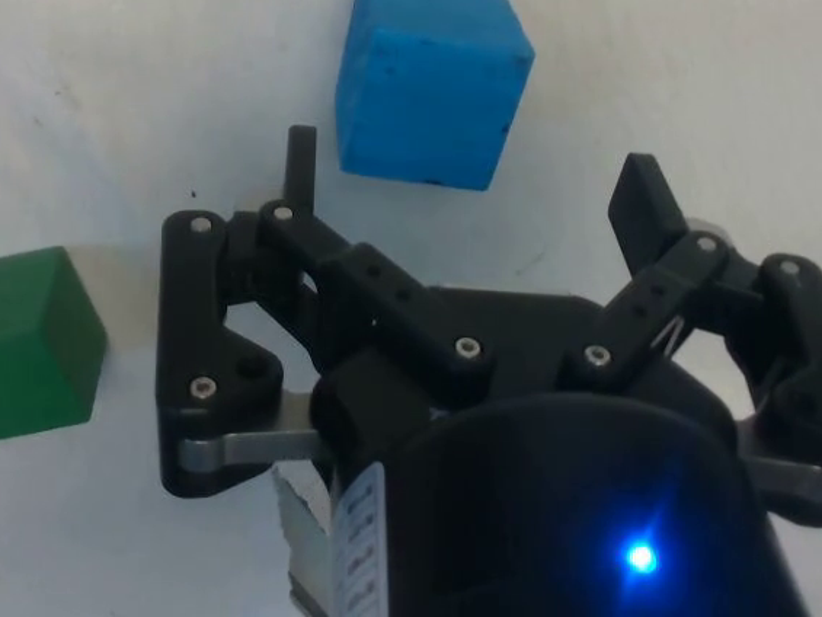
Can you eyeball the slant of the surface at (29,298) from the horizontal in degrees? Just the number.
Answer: 88
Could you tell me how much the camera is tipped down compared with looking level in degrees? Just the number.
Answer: 49
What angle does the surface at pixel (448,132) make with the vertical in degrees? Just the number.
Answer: 88
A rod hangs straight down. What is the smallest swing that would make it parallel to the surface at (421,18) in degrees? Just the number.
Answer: 1
